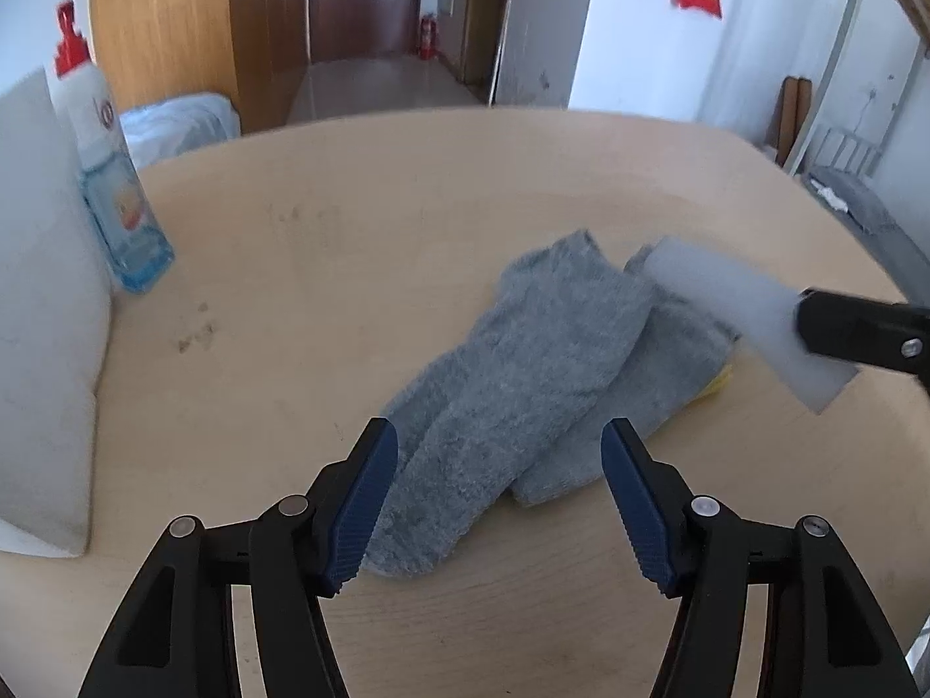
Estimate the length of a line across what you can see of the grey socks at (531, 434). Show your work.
True size: about 7.6 cm
Endpoints: (458, 345), (577, 489)
Size in the image = sqrt((577 - 458)^2 + (489 - 345)^2) = 187 px
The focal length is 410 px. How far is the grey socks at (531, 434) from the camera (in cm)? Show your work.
Distance = focal length * true size / size in the image = 410 * 7.6 / 187 = 16.7 cm
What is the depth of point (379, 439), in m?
0.099
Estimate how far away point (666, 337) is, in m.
0.167
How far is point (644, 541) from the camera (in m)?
0.075
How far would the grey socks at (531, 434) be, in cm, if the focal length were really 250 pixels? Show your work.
Distance = focal length * true size / size in the image = 250 * 7.6 / 187 = 10.2 cm
